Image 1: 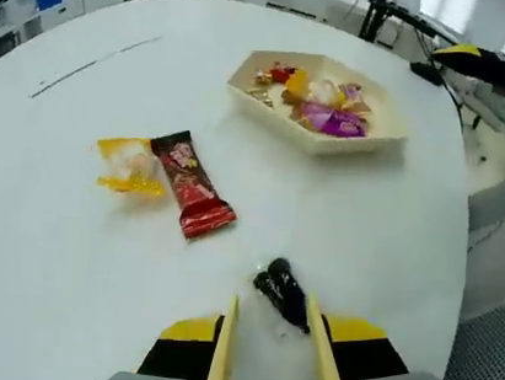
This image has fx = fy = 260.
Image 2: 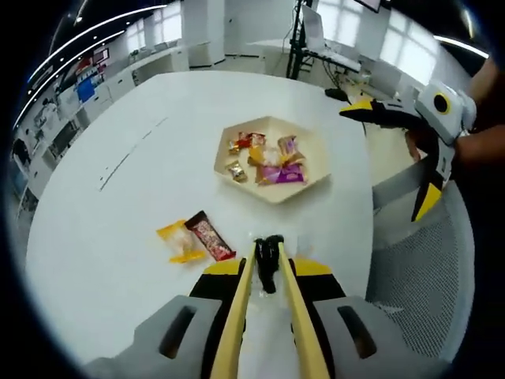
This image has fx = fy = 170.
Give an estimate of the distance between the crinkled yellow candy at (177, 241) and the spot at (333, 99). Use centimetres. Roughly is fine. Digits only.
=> 65
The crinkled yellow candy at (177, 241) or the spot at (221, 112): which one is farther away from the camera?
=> spot at (221, 112)
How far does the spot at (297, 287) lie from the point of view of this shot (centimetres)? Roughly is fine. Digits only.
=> 7
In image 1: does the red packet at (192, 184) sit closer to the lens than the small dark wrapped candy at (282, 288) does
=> no
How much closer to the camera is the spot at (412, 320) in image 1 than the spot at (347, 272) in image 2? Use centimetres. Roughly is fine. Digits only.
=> 6
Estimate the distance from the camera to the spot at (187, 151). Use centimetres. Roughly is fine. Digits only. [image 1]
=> 20
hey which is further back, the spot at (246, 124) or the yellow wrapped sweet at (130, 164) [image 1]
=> spot at (246, 124)
